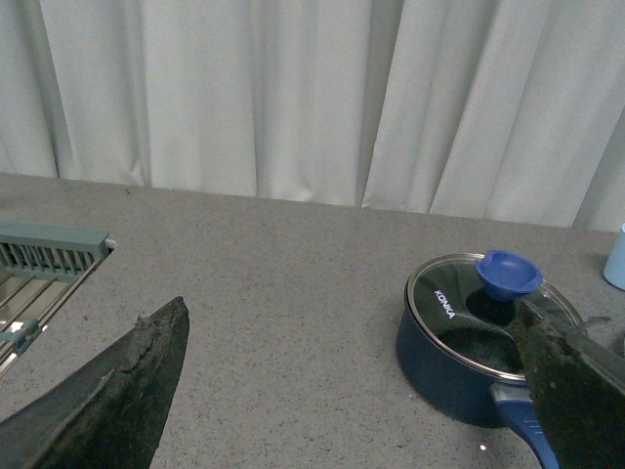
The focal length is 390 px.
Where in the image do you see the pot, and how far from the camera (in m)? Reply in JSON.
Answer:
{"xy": [445, 362], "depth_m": 0.343}

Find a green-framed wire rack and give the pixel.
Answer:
(43, 269)

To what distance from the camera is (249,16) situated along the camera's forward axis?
0.57m

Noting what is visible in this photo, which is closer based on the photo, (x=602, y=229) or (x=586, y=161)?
(x=586, y=161)

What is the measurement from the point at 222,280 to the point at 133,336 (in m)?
0.46

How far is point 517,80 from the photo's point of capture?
57.0 cm

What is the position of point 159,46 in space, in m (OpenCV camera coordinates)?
(-0.238, -0.304, 0.605)

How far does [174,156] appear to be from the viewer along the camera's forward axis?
2.324 feet

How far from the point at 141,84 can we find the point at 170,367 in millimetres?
682

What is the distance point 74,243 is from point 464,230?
0.64 metres

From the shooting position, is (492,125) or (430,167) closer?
(492,125)

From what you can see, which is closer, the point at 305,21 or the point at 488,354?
the point at 488,354

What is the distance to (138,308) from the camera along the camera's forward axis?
1.568ft

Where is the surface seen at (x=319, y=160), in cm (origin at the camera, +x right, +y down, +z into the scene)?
(1.4, -13.9, 68.0)

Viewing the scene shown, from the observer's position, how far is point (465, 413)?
1.189 ft

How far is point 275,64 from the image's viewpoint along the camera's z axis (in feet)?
2.00

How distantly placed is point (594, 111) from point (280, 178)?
517mm

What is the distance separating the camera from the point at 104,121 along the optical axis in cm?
68.3

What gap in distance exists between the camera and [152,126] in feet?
2.23
